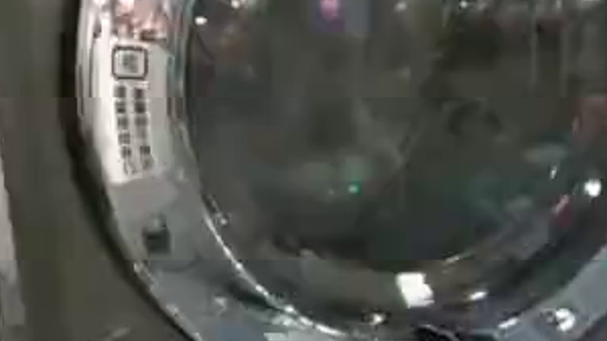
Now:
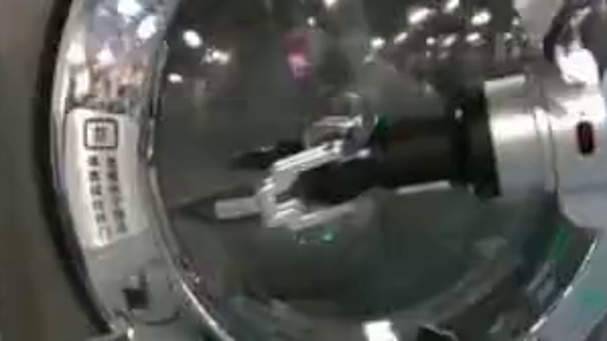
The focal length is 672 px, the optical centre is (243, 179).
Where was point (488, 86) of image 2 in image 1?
moved
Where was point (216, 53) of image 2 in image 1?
out of view
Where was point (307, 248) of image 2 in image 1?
[337, 196]
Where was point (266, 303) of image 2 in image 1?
[296, 247]
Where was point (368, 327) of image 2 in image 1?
[401, 278]
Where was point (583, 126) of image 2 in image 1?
moved
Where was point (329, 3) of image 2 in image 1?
out of view
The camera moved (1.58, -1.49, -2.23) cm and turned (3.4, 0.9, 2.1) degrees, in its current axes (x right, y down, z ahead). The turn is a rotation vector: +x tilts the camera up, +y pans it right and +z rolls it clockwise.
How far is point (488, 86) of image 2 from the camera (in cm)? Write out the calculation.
In image 1: it moved, so can't triangulate
Estimated depth ≈ 38.2 cm
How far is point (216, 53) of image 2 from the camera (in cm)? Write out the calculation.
In image 1: out of view, so can't triangulate
Estimated depth ≈ 55.6 cm
